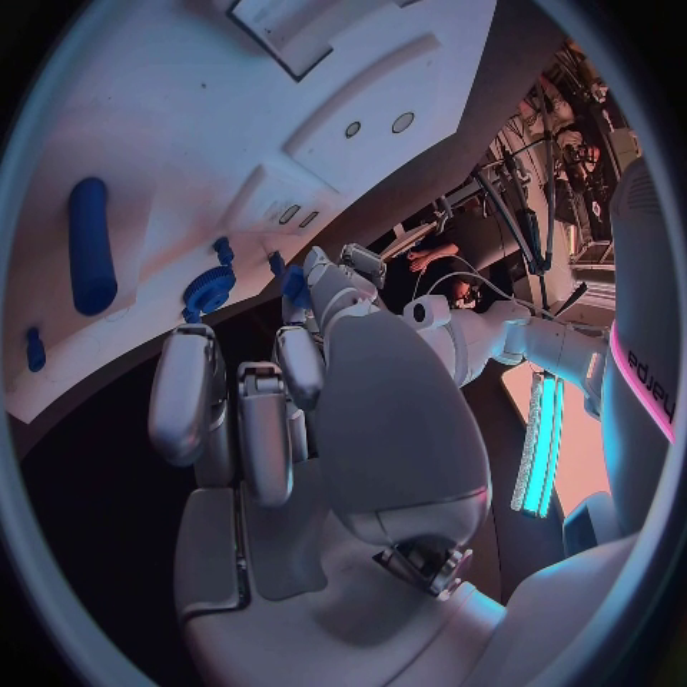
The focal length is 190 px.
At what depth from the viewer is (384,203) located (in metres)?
0.319

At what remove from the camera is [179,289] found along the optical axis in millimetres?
150

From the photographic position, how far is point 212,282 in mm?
170

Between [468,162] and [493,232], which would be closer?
[468,162]

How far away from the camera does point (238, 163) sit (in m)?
0.087

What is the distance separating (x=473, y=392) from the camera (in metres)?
1.938

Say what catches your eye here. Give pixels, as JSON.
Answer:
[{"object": "cylinder", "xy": [90, 244]}, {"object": "tiny blue peg", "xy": [33, 348]}]

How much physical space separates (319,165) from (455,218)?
159.4 centimetres

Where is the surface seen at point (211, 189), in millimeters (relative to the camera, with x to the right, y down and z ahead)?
(-79, -76, 89)

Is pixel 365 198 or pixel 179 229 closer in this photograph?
pixel 179 229

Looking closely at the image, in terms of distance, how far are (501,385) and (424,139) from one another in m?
2.444

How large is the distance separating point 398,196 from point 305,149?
0.948 feet

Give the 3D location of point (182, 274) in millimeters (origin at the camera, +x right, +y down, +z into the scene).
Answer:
(-141, -50, 135)

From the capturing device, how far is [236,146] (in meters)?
0.076

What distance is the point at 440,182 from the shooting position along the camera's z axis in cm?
35.5

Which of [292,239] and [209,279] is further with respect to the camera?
[292,239]

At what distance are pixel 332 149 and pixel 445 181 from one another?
16.53 inches

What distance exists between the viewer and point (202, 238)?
0.121m
